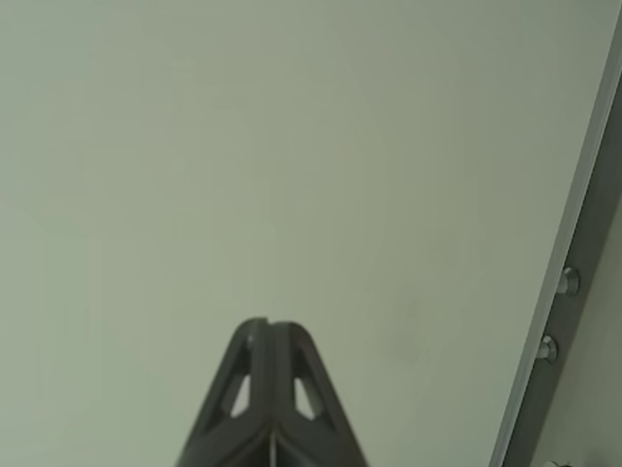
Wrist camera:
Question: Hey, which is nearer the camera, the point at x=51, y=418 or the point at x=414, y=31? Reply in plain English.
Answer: The point at x=414, y=31 is closer to the camera.

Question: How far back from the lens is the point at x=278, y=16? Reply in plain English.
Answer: Somewhere near 0.586 metres.

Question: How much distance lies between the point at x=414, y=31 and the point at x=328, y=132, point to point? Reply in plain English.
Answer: ~0.123 metres

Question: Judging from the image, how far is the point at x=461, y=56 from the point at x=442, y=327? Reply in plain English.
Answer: About 0.317 metres apart.

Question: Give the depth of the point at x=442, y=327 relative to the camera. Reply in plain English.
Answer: About 0.764 metres from the camera.

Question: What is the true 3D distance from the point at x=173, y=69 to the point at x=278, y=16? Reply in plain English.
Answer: The distance is about 0.110 metres.

